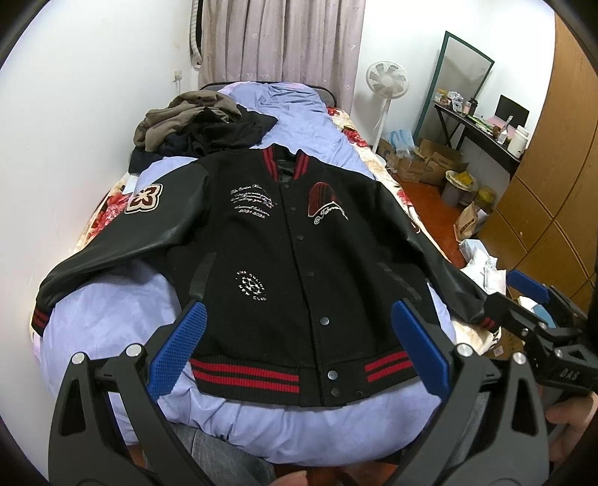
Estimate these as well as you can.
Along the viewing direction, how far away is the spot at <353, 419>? 257mm.
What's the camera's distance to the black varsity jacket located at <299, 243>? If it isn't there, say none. 495mm.
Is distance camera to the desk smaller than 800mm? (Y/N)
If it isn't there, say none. N.
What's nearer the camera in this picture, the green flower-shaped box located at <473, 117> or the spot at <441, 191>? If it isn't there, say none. none
